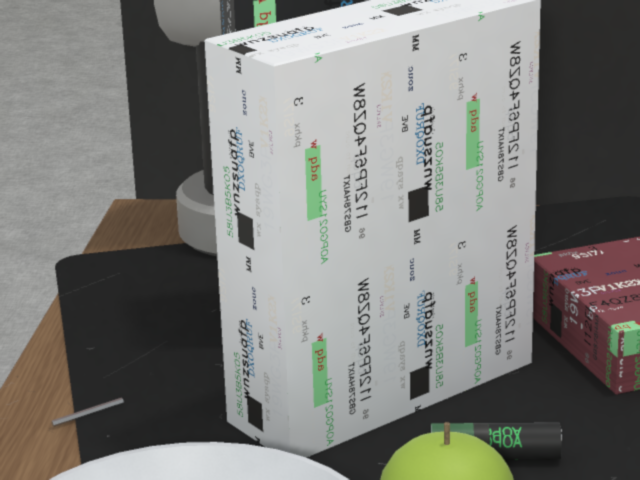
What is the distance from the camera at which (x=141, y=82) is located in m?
1.250

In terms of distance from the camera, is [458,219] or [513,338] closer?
[458,219]

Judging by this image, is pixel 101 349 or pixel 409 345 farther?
pixel 101 349

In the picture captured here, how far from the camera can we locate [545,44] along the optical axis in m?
1.203

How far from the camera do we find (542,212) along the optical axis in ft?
3.678

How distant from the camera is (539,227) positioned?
3.599 feet

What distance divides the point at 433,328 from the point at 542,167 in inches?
16.11

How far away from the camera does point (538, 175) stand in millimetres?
1244

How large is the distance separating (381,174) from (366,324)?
0.079 m

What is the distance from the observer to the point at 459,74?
81.6 centimetres

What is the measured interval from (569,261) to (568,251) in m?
0.014

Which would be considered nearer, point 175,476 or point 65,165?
point 175,476

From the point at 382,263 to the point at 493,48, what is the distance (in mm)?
122

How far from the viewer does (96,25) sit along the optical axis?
12.918 feet

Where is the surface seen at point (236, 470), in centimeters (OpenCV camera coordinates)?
(-3.9, 10.8, 76.5)

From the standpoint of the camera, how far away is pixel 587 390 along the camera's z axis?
88.8cm

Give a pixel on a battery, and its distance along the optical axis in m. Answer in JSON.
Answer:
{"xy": [514, 438], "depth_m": 0.815}

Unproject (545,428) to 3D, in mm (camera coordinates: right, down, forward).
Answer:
(113, 94, 817)
